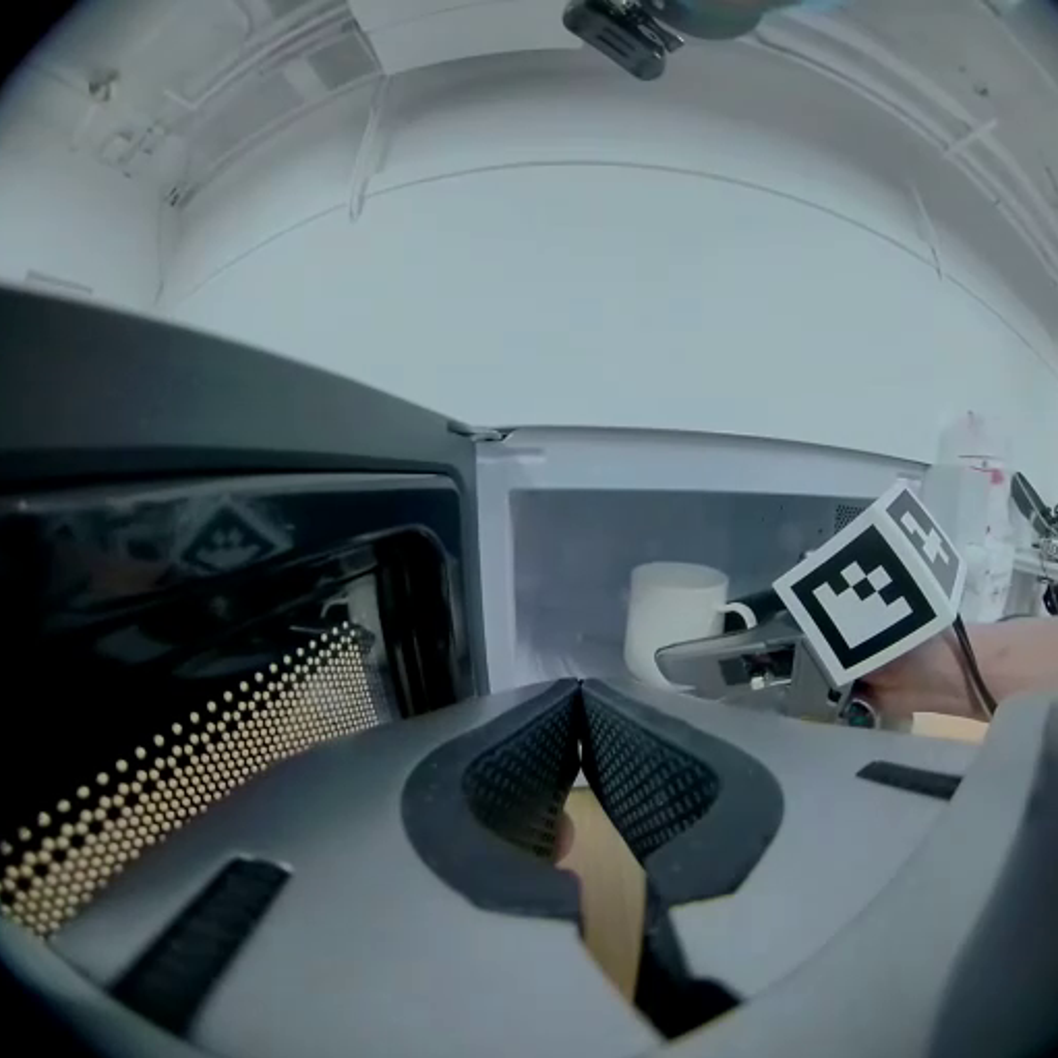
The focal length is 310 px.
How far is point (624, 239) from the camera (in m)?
0.31
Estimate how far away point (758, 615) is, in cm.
22.2
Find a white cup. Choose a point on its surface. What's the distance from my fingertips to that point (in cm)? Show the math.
Where the fingertips would meet: at (592, 671), depth ≈ 11.0 cm
White cup: at (678, 601), depth ≈ 22.4 cm
Forward = object depth - fingertip depth = 22.4 - 11.0 = 11.4 cm
Right of the fingertips ≈ 7.2 cm
Down from the fingertips ≈ 0.1 cm
Distance = sqrt(forward^2 + right^2 + down^2) = sqrt(11.4^2 + 7.2^2 + 0.1^2) = 13.5 cm
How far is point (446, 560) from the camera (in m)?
0.11
